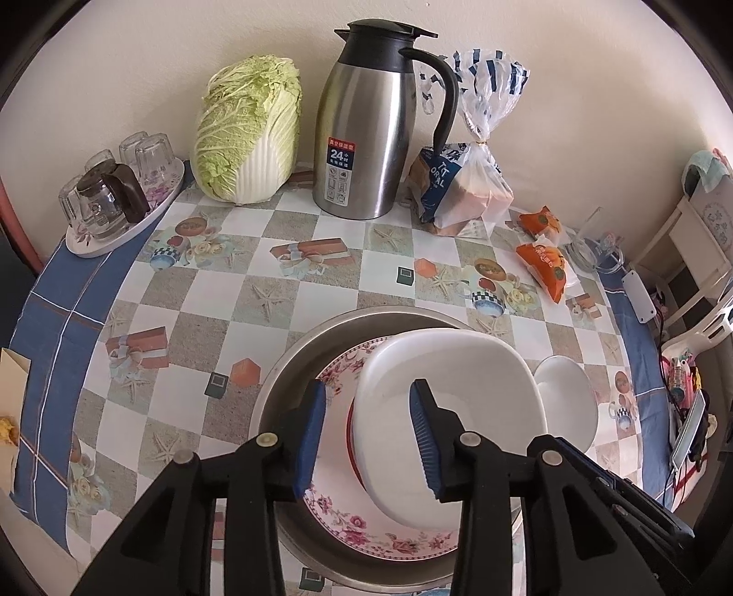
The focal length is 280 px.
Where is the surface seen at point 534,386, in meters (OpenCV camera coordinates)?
(0.100, 0.042, 0.142)

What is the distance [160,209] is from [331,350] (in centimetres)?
36.6

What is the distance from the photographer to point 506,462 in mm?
65

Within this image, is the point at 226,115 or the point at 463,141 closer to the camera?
the point at 226,115

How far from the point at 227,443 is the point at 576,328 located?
47.5cm

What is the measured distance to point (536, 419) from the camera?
13.4 centimetres

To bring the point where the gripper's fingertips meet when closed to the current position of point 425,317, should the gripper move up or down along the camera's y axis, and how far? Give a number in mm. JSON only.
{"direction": "up", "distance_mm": 33}

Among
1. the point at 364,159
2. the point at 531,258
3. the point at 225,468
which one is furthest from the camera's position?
the point at 531,258

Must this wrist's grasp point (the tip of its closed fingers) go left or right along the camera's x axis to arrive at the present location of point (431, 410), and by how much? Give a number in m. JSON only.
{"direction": "right", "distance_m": 0.024}

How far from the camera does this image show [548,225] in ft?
1.32

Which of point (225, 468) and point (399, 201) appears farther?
point (399, 201)

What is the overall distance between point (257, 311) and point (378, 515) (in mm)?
226

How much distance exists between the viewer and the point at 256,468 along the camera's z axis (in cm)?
6.4

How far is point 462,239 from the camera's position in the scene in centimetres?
39.0

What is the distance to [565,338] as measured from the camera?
32.9cm

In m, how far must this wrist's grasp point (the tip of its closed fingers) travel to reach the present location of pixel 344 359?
0.08

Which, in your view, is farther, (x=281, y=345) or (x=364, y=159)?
(x=364, y=159)

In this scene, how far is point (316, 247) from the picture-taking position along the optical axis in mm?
338

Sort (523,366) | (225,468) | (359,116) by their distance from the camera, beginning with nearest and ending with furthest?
1. (225,468)
2. (523,366)
3. (359,116)

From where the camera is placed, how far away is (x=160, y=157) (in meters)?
0.32

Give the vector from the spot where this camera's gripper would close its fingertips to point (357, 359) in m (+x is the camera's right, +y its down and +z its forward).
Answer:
(-0.006, 0.000, 0.090)

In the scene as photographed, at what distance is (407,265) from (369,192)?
0.11 metres

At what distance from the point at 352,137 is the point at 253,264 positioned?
0.619ft

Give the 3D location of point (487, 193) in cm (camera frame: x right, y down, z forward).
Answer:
(15.2, -15.2, 30.5)

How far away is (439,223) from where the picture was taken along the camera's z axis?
13.96 inches

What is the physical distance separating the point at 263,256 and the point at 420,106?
29.0cm

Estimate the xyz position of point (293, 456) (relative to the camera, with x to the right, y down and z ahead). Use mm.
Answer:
(-21, 41, 72)
